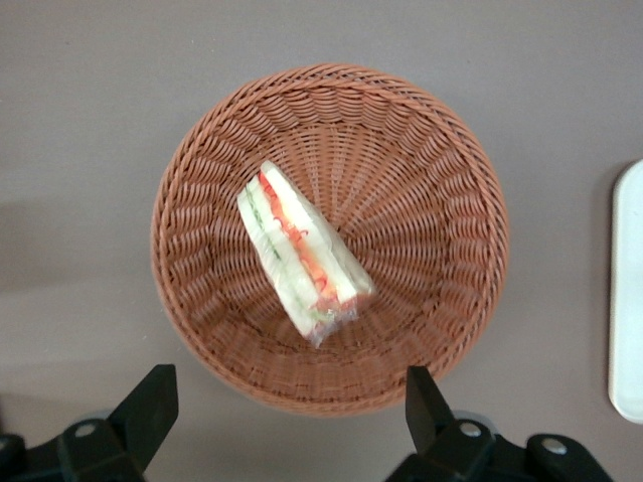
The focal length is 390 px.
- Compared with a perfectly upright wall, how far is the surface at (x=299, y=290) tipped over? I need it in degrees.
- Approximately 49 deg.
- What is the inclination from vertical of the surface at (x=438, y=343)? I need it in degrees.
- Approximately 29 deg.
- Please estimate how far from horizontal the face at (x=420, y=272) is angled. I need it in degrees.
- Approximately 5 deg.
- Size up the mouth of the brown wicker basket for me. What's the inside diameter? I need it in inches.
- Approximately 10.8in.
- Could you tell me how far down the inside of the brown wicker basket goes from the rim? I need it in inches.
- Approximately 1.8in.
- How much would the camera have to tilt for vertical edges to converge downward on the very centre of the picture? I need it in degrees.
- Approximately 10 deg.
